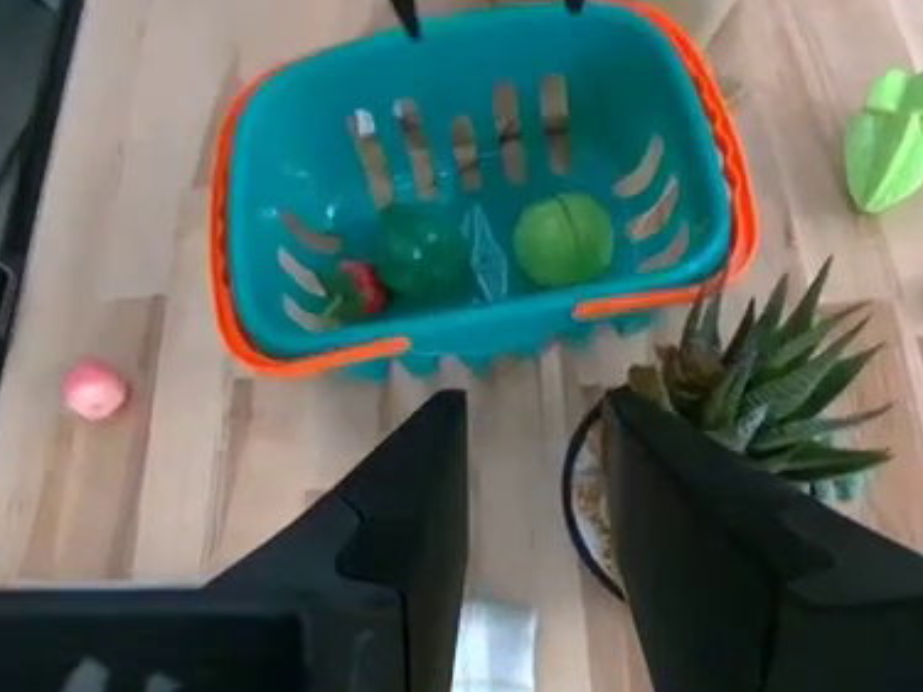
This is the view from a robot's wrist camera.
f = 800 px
> Quick one, camera's view: which side of the pink ball at column 94, row 385 is closer to the gripper, left or right?
right
> If a pointer moved straight across the picture from left to right, would it pass the green ball at column 564, row 237 before the pink ball at column 94, row 385?
no
> In a coordinate system for this image where y increases upward, would the green ball at column 564, row 237 get a higher y value than the pink ball at column 94, row 385?
yes
